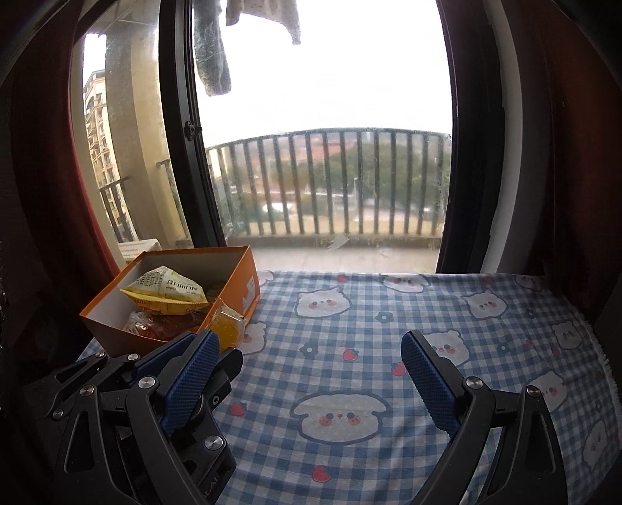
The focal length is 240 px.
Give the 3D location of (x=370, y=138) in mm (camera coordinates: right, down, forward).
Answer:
(156, -331, 542)

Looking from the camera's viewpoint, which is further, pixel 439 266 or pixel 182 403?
pixel 439 266

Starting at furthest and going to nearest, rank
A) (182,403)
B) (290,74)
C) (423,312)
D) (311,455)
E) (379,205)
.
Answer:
(379,205) > (290,74) > (423,312) > (311,455) > (182,403)

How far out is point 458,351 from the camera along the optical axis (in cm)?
31.1

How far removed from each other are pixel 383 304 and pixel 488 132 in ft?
1.60

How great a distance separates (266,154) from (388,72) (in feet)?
1.33

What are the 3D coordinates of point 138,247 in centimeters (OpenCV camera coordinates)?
(-128.6, -14.6, 146.1)

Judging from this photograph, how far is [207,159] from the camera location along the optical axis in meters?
0.63

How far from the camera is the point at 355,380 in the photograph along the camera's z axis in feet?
1.00

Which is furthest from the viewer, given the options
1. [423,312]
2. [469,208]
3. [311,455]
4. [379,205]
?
[379,205]

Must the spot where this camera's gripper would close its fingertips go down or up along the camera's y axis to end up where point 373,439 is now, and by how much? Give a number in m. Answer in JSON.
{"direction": "down", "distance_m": 0.172}

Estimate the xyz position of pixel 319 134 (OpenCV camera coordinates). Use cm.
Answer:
(2.5, -34.5, 55.8)

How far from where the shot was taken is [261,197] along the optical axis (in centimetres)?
68.8

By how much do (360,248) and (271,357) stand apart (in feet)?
1.57

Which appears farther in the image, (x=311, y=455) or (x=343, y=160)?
(x=343, y=160)

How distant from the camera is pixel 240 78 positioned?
0.48 m

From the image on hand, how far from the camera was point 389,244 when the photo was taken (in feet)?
2.31

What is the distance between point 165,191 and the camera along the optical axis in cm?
213.2

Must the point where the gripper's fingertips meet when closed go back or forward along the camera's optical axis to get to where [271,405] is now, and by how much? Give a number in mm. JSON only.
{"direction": "forward", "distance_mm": 151}

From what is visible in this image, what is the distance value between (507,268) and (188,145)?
939mm

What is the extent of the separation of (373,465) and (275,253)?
68.1 centimetres

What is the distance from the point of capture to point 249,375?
0.33 metres

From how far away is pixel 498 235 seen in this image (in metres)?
0.47

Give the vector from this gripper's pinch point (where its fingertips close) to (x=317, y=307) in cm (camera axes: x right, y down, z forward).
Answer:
(1.4, 4.0, 31.1)

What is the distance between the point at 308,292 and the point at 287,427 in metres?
0.27

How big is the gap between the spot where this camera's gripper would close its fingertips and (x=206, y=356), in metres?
0.06

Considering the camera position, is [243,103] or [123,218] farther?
[123,218]
